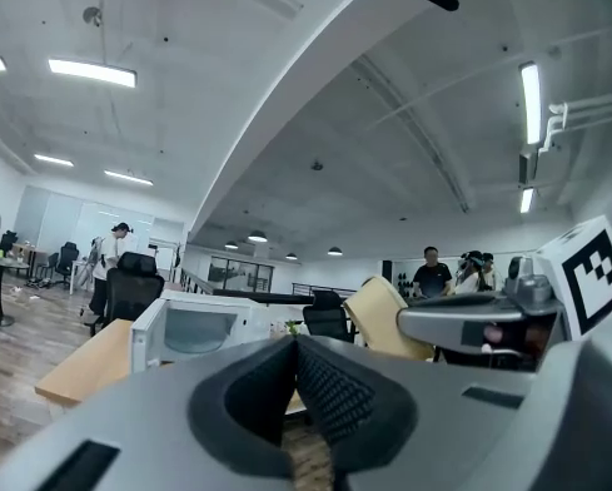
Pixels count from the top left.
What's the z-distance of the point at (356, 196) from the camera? 474 centimetres.
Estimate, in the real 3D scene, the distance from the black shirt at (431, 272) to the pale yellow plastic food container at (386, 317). 285 centimetres.
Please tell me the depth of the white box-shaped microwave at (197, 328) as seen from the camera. 77 centimetres.
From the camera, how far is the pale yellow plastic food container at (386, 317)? 17 centimetres.
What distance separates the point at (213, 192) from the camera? 227 centimetres.
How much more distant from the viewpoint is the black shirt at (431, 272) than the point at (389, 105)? 44 centimetres.
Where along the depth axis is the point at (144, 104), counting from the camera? 211 centimetres.
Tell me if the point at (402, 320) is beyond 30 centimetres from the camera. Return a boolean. False
